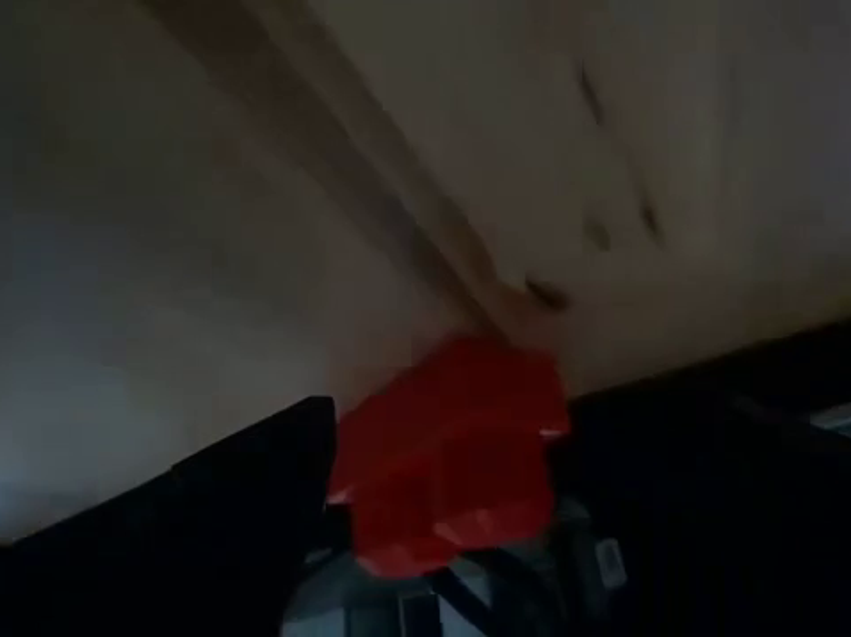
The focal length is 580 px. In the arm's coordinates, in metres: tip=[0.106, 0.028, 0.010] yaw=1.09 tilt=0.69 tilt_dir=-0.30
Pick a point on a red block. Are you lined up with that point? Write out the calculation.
Red block: at (453, 440)
Going straight down, the gripper lands at: (511, 320)
Error right in the picture ≈ -0.015 m
Error up in the picture ≈ -0.009 m
Picture right, in the arm's axes = (cos(yaw), sin(yaw)) = (cos(1.09), sin(1.09)) = (0.462, 0.887)
Picture up, in the arm's axes = (-sin(yaw), cos(yaw)) = (-0.887, 0.462)
Move = error right × picture right + error up × picture up = -0.015 × (0.462, 0.887) + (-0.009) × (-0.887, 0.462) = (0.001, -0.017) m
Goal = tip + move = (0.106, 0.028) + (0.001, -0.017) = (0.107, 0.011) m
Distance to move = √(0.001² + (-0.017)²) = 0.017 m
Lined up (within 0.02 m)? 0.017 < 0.02, so yes
